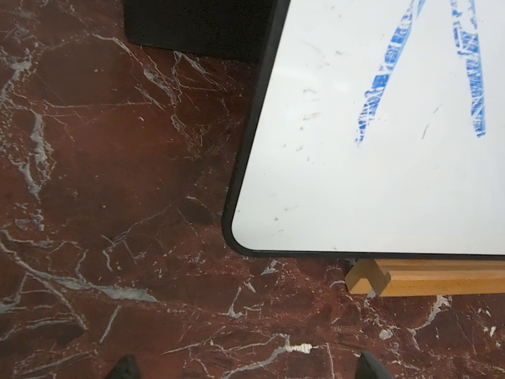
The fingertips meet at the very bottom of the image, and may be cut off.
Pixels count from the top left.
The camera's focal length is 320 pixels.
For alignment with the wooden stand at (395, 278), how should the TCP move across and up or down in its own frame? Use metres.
0.097 m right / 0.058 m down.

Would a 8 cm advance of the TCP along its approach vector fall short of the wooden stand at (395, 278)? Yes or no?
Yes.

